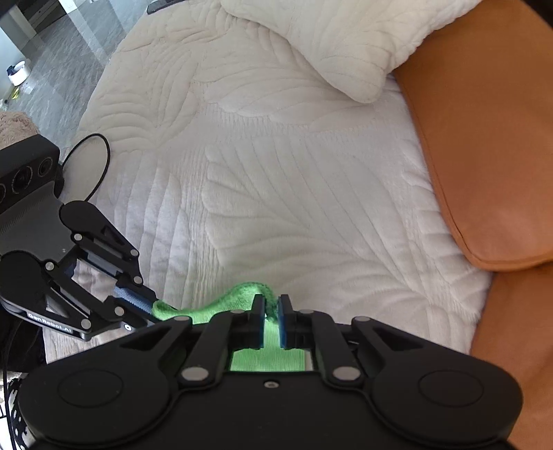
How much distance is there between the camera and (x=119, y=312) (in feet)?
0.455

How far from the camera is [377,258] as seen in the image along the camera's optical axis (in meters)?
0.214

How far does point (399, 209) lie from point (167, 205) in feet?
0.734

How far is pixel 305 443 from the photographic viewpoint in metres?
0.037

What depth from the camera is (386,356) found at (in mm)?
60

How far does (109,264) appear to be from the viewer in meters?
0.156

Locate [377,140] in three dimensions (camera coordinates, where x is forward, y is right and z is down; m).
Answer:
(0.235, 0.108, -0.101)

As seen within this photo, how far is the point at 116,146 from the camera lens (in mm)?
259

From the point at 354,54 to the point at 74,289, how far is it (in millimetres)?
301

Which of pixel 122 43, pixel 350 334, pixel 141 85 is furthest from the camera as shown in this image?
pixel 122 43

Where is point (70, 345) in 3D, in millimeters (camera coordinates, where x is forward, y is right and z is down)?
(209, -232, 122)

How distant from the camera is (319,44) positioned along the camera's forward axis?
0.213m

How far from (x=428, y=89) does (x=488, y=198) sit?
138 millimetres

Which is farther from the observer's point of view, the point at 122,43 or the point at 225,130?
the point at 122,43

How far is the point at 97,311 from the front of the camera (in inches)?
4.97

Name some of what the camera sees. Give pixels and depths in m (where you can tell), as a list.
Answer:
- white pillow [339, 45]: 0.198 m
- green towel [241, 294]
- black cable [108, 154]

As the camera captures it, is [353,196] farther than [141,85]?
No

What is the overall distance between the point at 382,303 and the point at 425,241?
0.238 feet
